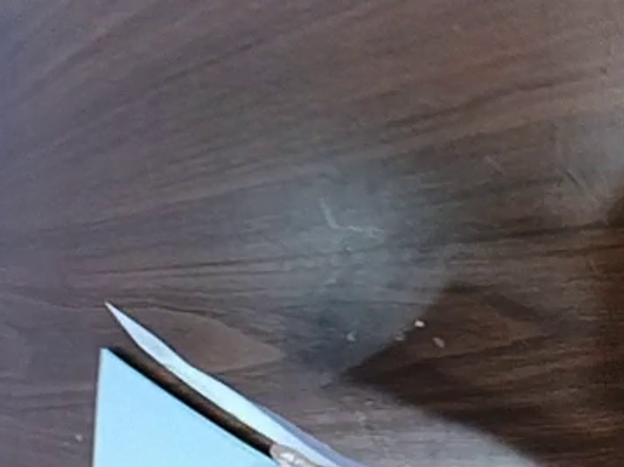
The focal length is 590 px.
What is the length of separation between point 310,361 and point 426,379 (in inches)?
1.56

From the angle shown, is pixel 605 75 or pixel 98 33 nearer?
pixel 605 75

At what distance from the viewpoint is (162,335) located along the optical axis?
22.2cm

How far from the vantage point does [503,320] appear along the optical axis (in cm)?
14.3

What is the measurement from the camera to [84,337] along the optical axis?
0.258 metres

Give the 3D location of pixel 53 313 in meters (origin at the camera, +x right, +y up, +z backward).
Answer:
(-0.129, -0.041, -0.275)

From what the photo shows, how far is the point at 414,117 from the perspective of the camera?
0.518 ft

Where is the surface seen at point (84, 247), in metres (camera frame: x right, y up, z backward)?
(-0.104, -0.007, -0.256)

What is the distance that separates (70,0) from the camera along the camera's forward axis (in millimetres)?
270

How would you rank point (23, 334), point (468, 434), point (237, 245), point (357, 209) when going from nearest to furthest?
point (468, 434) → point (357, 209) → point (237, 245) → point (23, 334)

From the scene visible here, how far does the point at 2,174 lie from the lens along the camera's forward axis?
31.4cm

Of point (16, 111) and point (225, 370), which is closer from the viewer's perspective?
point (225, 370)

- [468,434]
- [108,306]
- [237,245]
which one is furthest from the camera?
[108,306]

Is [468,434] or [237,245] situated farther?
[237,245]

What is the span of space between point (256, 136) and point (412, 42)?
62mm

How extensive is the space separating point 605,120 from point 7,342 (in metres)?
0.323

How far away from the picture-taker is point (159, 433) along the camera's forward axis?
223 mm

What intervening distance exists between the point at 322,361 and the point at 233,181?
0.067 metres

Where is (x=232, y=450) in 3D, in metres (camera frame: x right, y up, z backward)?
(-0.028, -0.077, -0.198)

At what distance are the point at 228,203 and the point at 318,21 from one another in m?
0.068

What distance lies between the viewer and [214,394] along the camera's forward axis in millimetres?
206

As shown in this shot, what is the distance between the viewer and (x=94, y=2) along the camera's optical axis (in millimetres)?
255

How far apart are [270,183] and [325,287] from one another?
3.9 cm
